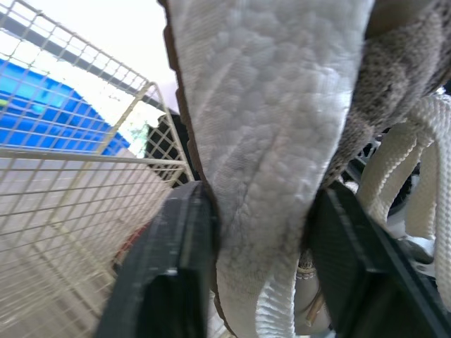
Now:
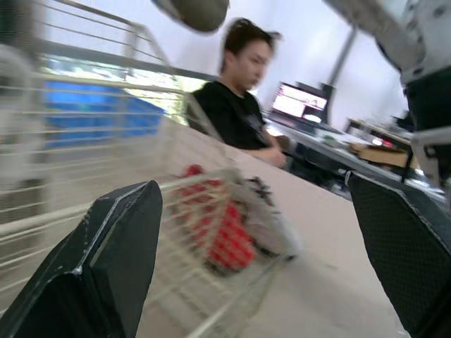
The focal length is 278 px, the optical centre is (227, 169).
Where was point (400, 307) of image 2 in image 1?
on the gripper
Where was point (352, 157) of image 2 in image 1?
hidden
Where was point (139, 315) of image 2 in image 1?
on the gripper
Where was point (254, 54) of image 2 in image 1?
hidden
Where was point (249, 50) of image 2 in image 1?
hidden
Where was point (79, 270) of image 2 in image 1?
on the gripper
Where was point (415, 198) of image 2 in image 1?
on the gripper
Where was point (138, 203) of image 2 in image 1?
on the gripper
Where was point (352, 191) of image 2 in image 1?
on the gripper
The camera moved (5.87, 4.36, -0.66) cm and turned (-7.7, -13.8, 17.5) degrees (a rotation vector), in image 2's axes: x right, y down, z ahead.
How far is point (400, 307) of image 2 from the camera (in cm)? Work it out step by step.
In image 1: it moves with the camera, so can't triangulate
Depth ≈ 7.1 cm
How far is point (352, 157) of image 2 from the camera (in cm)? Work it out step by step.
In image 1: hidden, so can't triangulate
Depth ≈ 112.8 cm
